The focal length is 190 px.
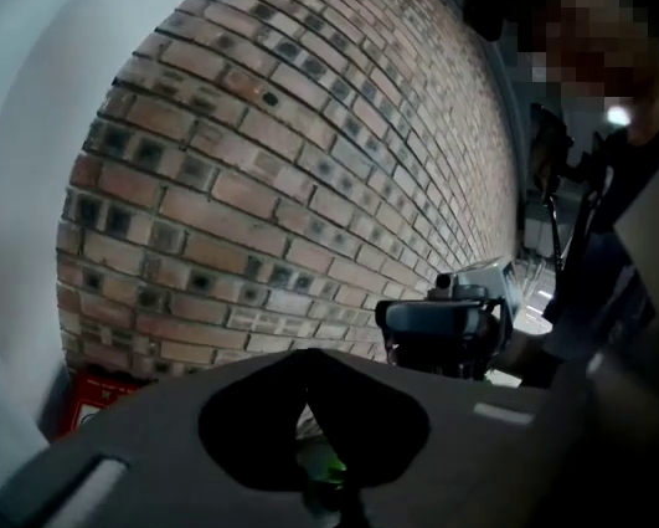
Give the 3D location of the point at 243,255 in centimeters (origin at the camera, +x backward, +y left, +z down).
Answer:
(-32.8, 16.0, -1.6)

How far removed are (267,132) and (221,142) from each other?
0.083 meters

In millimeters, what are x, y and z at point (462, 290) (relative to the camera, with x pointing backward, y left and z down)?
(-199, -156, 31)

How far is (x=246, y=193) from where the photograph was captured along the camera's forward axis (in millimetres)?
295

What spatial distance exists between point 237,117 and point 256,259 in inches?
10.22

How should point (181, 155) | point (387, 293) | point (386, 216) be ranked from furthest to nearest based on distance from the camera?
point (387, 293)
point (386, 216)
point (181, 155)

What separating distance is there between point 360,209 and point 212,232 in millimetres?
330

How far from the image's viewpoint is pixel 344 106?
0.335 meters

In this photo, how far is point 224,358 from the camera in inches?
14.60

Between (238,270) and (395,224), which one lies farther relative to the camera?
(395,224)

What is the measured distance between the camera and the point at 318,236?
0.405m

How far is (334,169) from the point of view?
37.3cm

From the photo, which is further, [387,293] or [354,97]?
[387,293]

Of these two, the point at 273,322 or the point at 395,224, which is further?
the point at 395,224

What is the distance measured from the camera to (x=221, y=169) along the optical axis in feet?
0.852

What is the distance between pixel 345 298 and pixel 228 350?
0.326 m

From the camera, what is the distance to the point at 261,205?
1.039 feet

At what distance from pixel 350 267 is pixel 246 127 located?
387 mm

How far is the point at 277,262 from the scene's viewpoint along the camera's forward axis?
37.1 centimetres

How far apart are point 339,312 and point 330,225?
0.248 meters

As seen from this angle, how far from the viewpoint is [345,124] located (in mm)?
351

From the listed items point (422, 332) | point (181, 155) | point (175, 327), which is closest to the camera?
point (422, 332)

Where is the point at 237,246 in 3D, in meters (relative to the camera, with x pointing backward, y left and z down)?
(-0.316, 0.167, -0.032)
